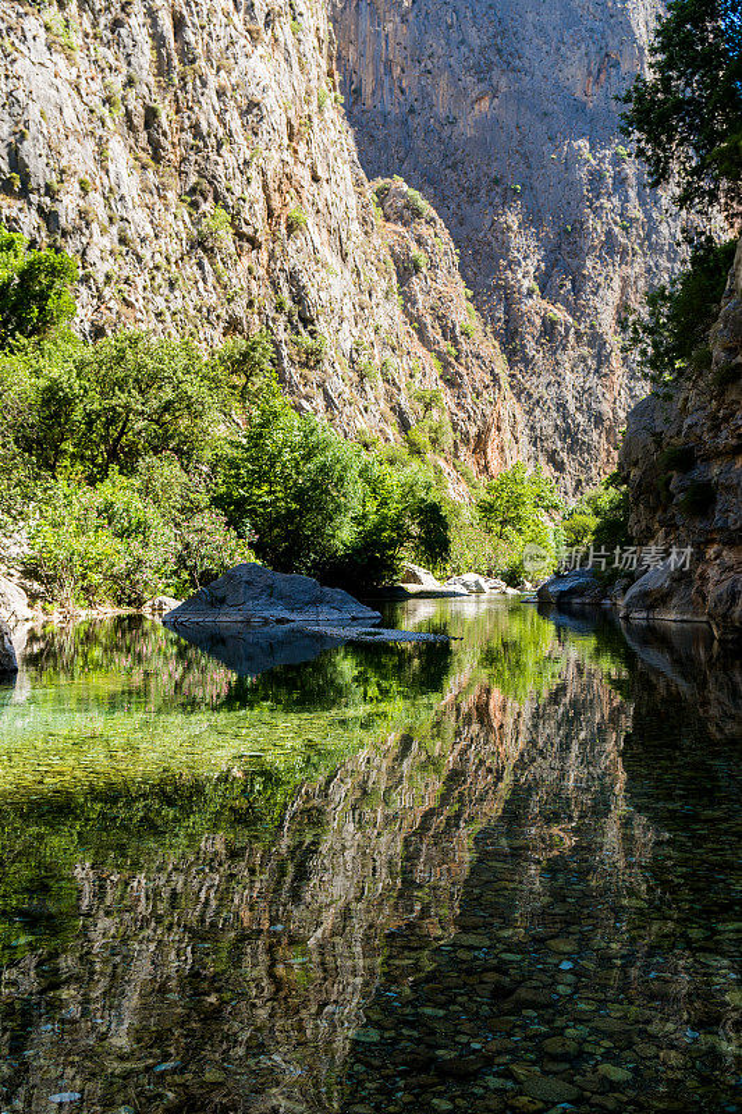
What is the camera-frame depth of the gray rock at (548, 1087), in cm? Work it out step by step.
Edges: (523, 1083), (578, 1097)
Physical size parallel to the image plane ≈ 19.1 cm
Size in the image = sqrt((578 - 523)^2 + (1097 - 1083)^2) = 57 px
Focal length ≈ 820 px
Distance from the camera = focal length * physical size / size in the image = 820 * 19.1 / 57 = 274.8 cm
